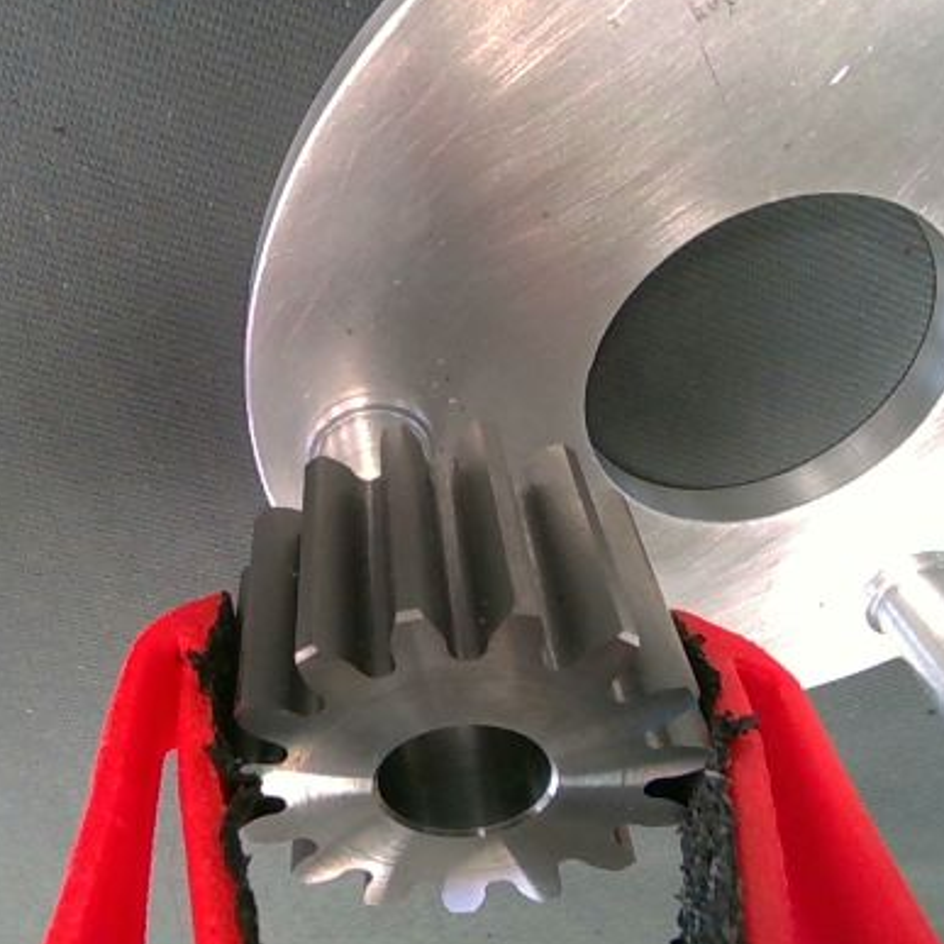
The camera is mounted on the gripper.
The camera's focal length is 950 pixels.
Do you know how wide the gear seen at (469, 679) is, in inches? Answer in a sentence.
From the image, the width of the gear seen at (469, 679) is estimated at 1.5in.
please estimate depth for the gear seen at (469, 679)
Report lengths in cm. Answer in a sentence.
The camera sees the gear seen at (469, 679) at a depth of 7.6cm.
